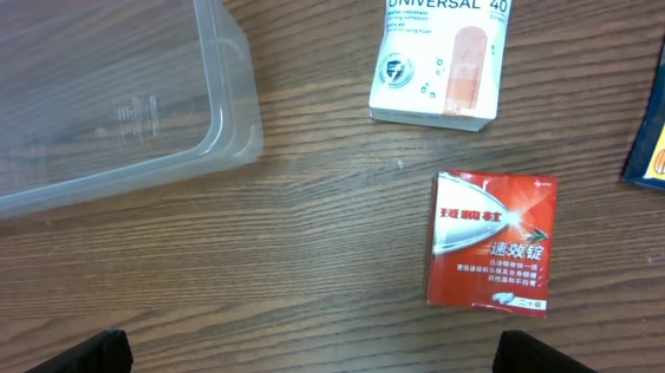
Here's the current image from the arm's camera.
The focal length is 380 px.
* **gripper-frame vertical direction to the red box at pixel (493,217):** down
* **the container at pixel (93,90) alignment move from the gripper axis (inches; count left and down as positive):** +7.6, -1.1
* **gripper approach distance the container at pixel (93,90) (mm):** 283
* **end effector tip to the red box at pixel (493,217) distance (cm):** 18.5
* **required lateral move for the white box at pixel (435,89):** right
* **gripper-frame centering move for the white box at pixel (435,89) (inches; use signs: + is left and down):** -3.1, -1.6
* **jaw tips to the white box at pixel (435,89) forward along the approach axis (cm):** 17.7
